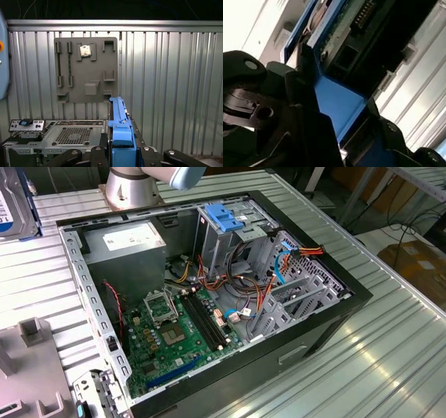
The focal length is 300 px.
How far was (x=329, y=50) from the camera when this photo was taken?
0.140 m

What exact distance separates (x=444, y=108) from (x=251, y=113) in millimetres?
502

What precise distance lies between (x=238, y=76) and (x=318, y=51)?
2.39 inches

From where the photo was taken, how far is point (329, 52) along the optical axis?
140 millimetres

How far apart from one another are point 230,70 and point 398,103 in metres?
0.467

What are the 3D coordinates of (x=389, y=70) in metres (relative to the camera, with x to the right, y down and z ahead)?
(0.023, -0.006, 0.133)

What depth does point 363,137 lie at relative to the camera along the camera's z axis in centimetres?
13.1

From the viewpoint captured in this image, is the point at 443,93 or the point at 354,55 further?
the point at 443,93

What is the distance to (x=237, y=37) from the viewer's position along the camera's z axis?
0.463 metres

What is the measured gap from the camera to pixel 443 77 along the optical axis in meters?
0.533

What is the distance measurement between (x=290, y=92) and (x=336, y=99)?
0.091 feet

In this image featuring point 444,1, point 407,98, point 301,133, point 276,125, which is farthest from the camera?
point 407,98

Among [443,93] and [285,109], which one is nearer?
[285,109]

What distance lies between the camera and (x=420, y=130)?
566 millimetres

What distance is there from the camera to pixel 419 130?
56.6 cm

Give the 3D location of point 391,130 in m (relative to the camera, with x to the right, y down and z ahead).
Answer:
(0.023, 0.020, 0.127)

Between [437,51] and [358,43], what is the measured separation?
1.369ft

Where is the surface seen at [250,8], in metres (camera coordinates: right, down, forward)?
(-0.128, -0.113, 0.451)

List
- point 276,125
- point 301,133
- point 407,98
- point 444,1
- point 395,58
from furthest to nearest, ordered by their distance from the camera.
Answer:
point 407,98
point 444,1
point 395,58
point 276,125
point 301,133

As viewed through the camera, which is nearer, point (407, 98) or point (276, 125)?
point (276, 125)

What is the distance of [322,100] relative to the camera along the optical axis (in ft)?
0.424

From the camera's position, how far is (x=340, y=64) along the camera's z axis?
0.132m

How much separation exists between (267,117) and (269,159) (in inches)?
1.23
